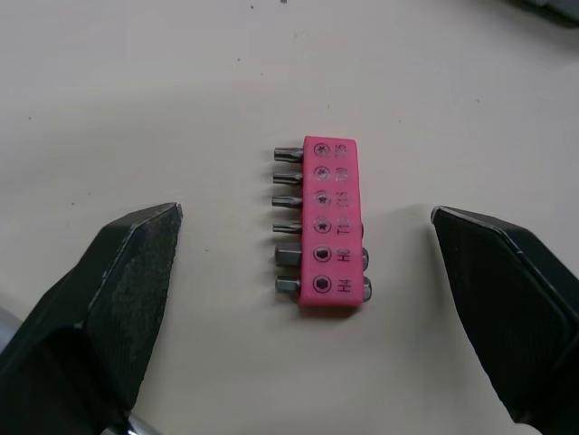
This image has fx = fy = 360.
Input: Point (489, 352) closer than 3cm to the lens? Return a boolean.
Output: false
Input: Camera-to-point (403, 258) range, in cm?
Output: Point (403, 258) sits about 10.8cm away.
Input: Tell me the distance from the viewpoint to point (488, 266). Answer in cm.
Output: Looks like 7.4cm.
